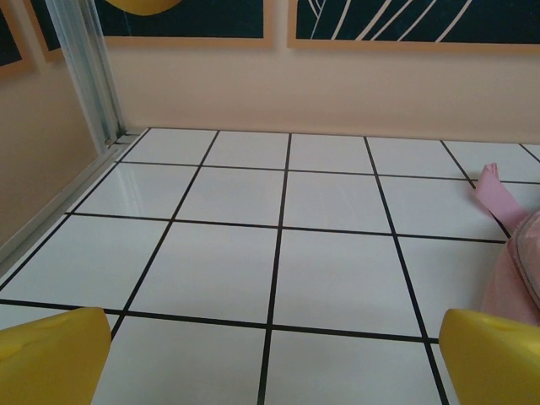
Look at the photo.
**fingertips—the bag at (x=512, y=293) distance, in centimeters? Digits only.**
17.2

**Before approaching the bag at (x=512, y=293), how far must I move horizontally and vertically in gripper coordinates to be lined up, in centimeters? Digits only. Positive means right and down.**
(14.0, 5.9)

